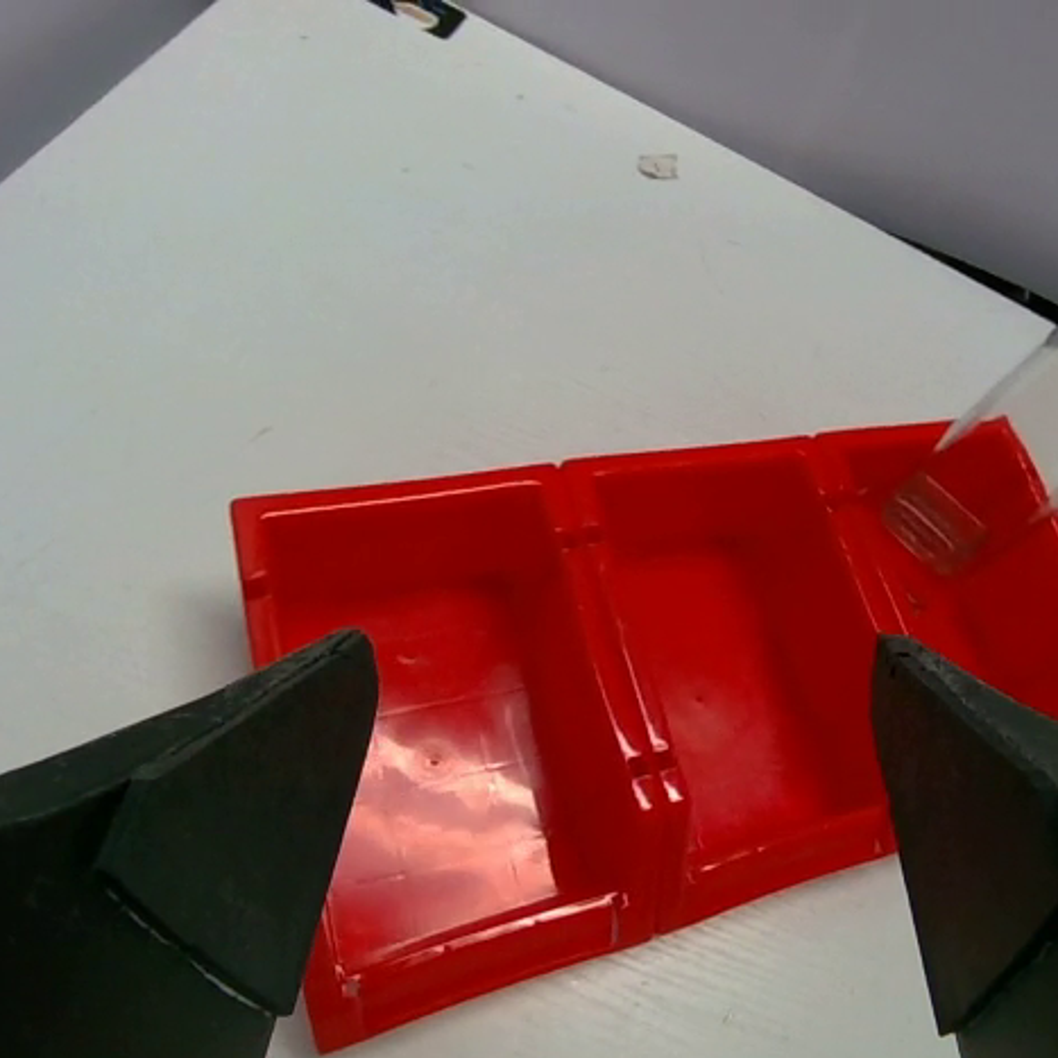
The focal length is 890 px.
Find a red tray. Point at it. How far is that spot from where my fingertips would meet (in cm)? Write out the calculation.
Where the fingertips would meet: at (619, 652), depth ≈ 14.9 cm
Red tray: at (619, 746), depth ≈ 30.8 cm
Ahead = object depth - fingertip depth = 30.8 - 14.9 = 15.9 cm
Right of the fingertips ≈ -0.6 cm
Down from the fingertips ≈ 5.1 cm
Straight-line distance = sqrt(ahead^2 + right^2 + down^2) = sqrt(15.9^2 + (-0.6)^2 + 5.1^2) = 16.7 cm
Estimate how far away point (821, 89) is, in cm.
56.8
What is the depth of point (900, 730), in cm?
13.1
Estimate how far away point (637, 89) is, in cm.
59.2
